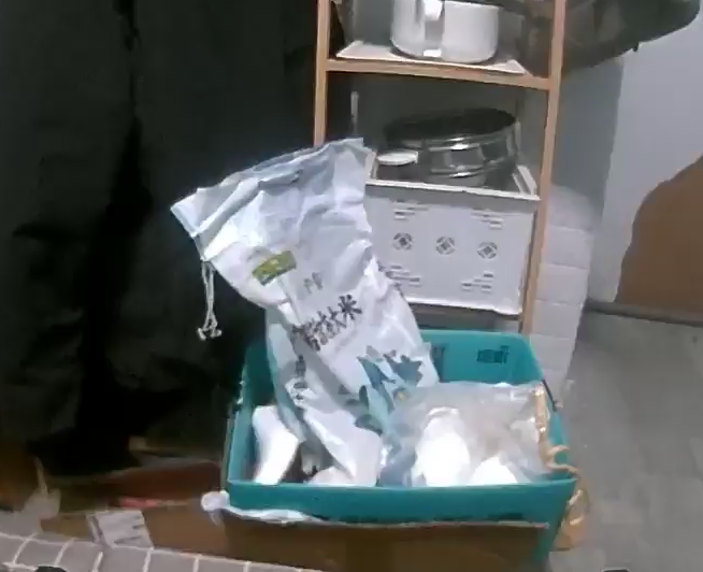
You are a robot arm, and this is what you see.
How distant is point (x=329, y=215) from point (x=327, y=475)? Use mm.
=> 276
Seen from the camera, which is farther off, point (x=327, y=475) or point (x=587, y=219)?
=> point (x=587, y=219)
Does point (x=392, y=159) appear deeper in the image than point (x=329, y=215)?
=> yes
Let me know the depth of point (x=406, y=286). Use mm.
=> 860
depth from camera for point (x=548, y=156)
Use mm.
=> 795
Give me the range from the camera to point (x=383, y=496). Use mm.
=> 599
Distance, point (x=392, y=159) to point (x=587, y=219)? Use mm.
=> 440
